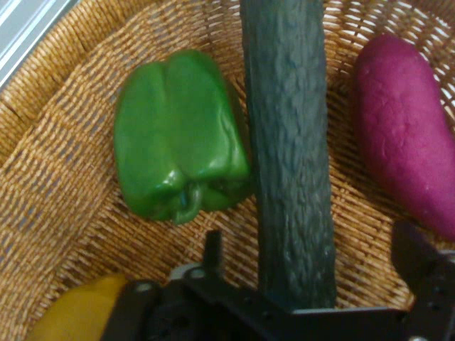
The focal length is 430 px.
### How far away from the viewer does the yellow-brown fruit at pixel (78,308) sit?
Looks like 19.6 centimeters.

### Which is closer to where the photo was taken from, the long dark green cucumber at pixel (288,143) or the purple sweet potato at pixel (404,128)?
Closer: the long dark green cucumber

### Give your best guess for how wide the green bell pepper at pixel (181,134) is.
I'd put it at 6.2 centimeters.

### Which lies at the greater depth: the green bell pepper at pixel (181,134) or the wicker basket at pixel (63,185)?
The farther one is the wicker basket.

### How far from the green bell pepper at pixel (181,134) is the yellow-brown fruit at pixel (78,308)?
They're about 9.2 centimeters apart.

